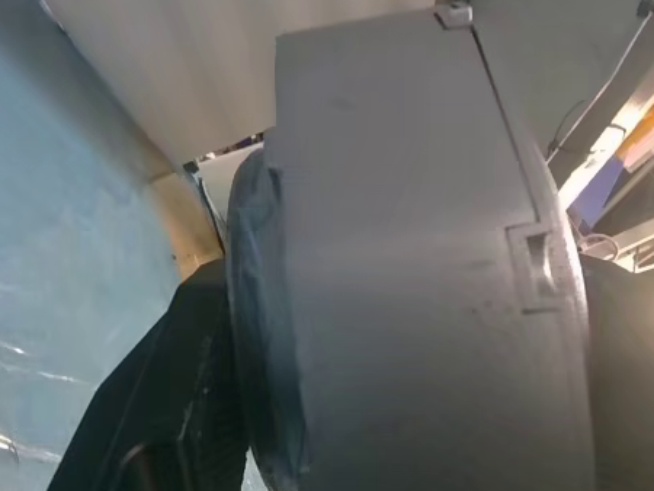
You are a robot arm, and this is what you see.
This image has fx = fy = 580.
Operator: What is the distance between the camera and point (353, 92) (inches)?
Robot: Point (353, 92) sits about 3.0 in away.
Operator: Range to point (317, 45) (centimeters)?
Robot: Somewhere near 8.7 cm.
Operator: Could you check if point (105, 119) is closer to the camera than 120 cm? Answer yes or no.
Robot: yes
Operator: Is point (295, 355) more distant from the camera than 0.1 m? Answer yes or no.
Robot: no
